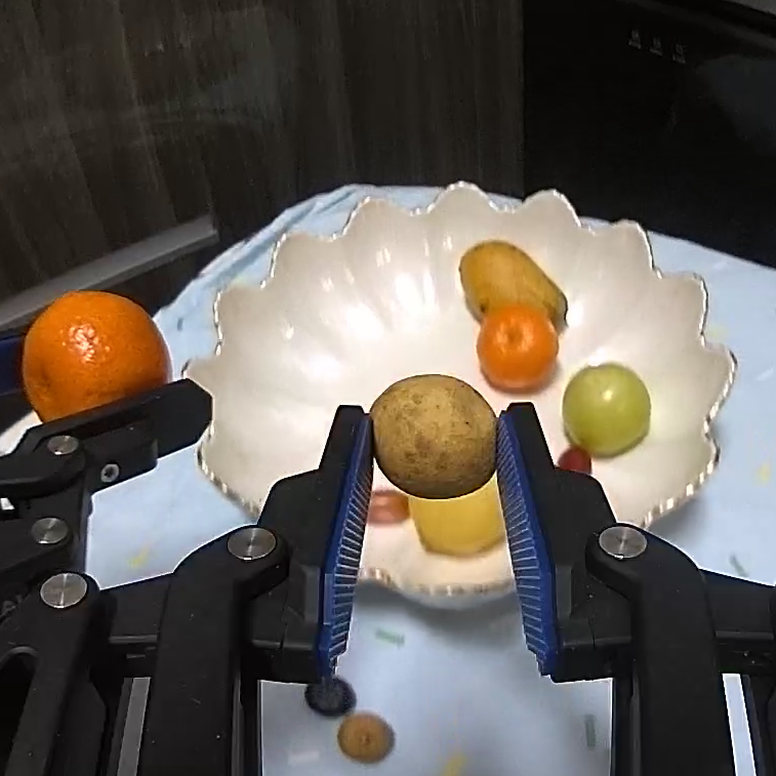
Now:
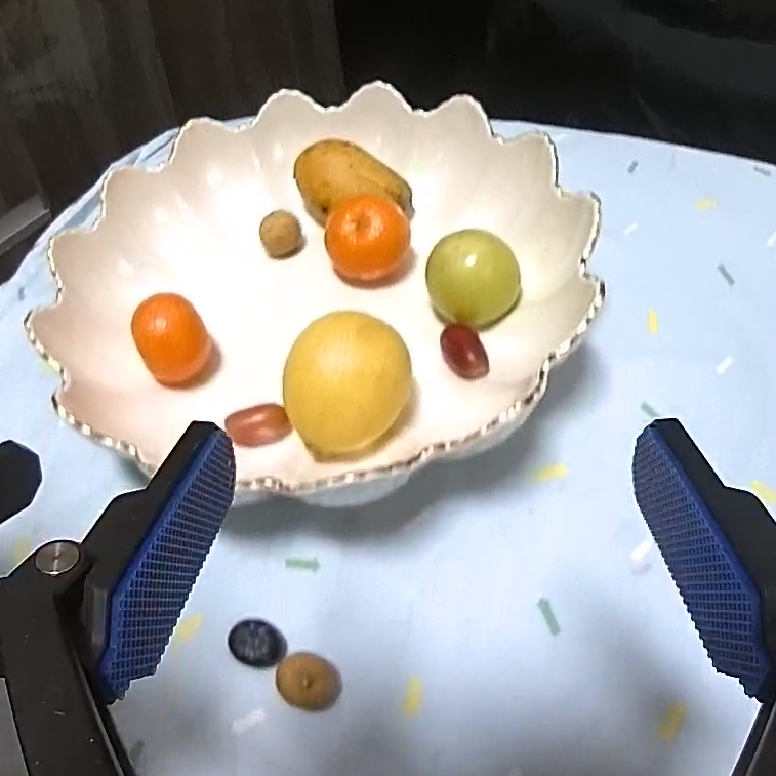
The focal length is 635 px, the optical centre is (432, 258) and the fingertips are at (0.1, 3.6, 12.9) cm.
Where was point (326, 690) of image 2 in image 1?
[379, 748]
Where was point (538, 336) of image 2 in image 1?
[651, 480]
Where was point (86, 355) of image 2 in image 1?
[235, 410]
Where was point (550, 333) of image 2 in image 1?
[662, 481]
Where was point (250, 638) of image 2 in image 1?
[326, 691]
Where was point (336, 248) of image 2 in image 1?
[487, 354]
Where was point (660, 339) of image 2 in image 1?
[766, 492]
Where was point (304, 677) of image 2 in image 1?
[364, 734]
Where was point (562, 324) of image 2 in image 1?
[674, 476]
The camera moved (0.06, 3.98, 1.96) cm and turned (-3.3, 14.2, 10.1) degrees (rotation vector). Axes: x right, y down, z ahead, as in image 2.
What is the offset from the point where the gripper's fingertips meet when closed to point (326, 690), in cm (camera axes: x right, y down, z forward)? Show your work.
In image 1: (379, 748)
Lens distortion: too large to triangulate
Depth ≈ 18.3 cm
Right of the camera ≈ -3.7 cm
Down from the camera ≈ 15.2 cm
Offset = (right, down, depth) − fingertips = (-3.7, 15.2, 18.3) − (0.1, 3.6, 12.9) = (-3.8, 11.6, 5.4) cm
Is that point where the fingertips would close? no
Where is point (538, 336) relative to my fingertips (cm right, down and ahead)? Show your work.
In image 1: (651, 480)
Lens distortion: too large to triangulate
Depth ≈ 28.7 cm
Right of the camera = (x − centre x) × depth ÷ focal length = (538 − 432) × 28.7 ÷ 635 = 4.8 cm
Down from the camera = (y − centre y) × depth ÷ focal length = (336 − 258) × 28.7 ÷ 635 = 3.5 cm
Offset = (right, down, depth) − fingertips = (4.8, 3.5, 28.7) − (0.1, 3.6, 12.9) = (4.7, -0.1, 15.8) cm
Is that point where the fingertips would close? no
